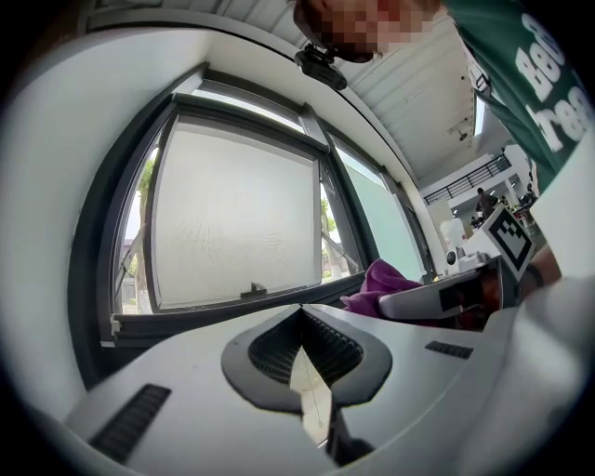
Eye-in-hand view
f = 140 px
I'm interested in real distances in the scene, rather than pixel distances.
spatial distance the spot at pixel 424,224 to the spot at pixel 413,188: 78.2 cm
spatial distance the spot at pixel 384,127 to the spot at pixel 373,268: 208.0 cm
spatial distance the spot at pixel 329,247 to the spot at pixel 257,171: 51.9 cm
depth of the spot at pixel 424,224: 216.5 cm
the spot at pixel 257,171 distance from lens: 58.1 cm
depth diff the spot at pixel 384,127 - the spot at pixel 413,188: -99.9 cm
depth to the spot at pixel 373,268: 15.2 cm
